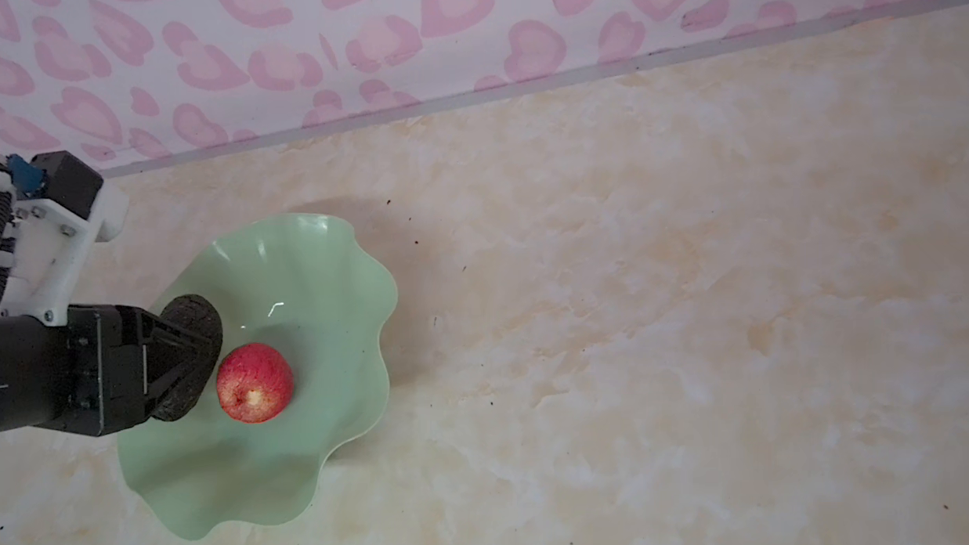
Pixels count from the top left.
For someone standing behind the camera and looking the same way, is the red apple to their right or left?
=> left
Suppose the red apple gets bumped leftward in the photo. Does that move it toward the centre?
=> no
In normalised coordinates running from -1 at the left edge to +1 at the right edge, is the bowl at (298, 289)'s horizontal coordinate negative or positive?
=> negative
